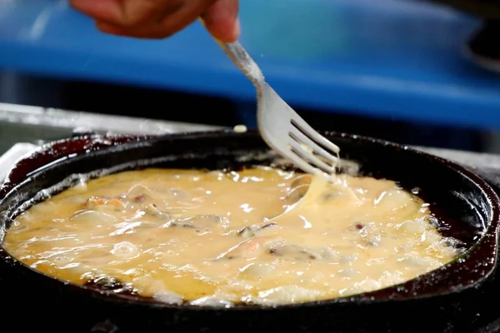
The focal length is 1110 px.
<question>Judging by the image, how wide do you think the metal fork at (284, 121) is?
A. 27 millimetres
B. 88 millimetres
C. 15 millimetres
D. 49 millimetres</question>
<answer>A</answer>
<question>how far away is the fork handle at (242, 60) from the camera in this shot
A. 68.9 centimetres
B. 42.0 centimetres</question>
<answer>A</answer>
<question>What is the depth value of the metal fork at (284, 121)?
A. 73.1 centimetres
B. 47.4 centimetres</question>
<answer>A</answer>
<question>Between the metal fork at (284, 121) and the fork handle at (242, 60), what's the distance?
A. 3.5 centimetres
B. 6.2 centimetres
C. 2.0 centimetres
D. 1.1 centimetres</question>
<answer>B</answer>
